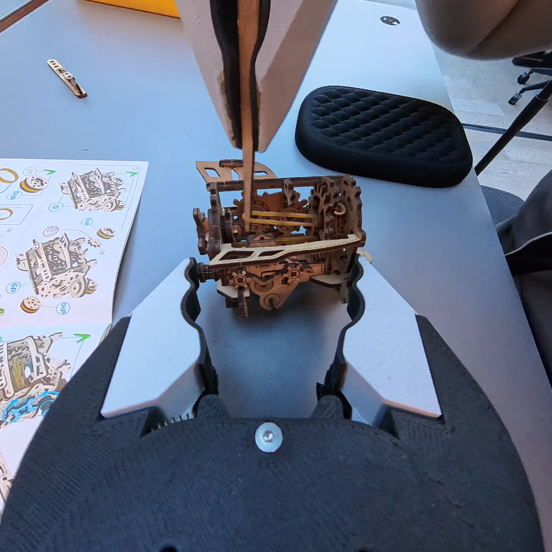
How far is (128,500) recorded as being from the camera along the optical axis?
0.137 ft

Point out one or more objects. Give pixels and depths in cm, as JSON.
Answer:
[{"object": "grey bench", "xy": [143, 125], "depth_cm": 23.8}]

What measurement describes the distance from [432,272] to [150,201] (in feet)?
0.80

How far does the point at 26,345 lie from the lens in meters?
0.14

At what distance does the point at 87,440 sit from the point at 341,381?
6.7cm

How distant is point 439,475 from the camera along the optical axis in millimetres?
47

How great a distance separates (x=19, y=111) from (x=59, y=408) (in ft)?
1.08

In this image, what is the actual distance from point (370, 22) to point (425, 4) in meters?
0.25

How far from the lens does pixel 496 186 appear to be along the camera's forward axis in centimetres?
135.5

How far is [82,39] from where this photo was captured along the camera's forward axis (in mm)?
298

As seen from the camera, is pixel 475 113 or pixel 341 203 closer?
pixel 341 203

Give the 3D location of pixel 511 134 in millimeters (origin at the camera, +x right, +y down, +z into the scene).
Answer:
(701, -420, 690)

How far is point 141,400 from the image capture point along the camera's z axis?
6.1cm

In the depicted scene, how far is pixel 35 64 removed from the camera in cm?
26.7

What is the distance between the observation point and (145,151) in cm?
22.2

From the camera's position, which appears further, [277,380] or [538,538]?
[277,380]

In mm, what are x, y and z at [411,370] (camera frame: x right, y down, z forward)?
(40, 28, 68)
